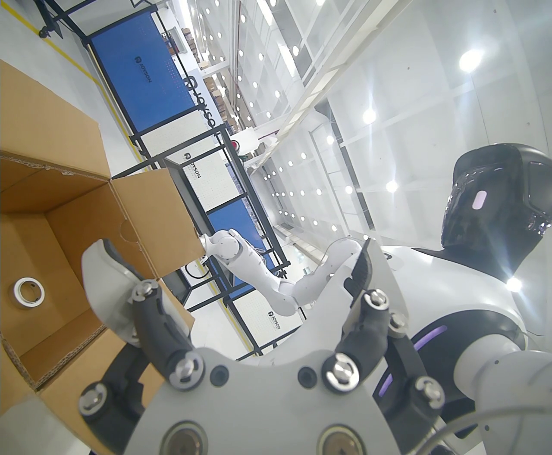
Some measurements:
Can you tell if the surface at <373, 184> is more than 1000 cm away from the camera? no
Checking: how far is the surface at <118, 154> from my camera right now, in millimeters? 2192 mm
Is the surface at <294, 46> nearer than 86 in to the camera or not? no
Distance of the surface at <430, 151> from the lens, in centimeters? 399.4 cm
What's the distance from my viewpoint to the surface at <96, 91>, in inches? 87.8 in
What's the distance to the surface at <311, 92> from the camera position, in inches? 194.8 in
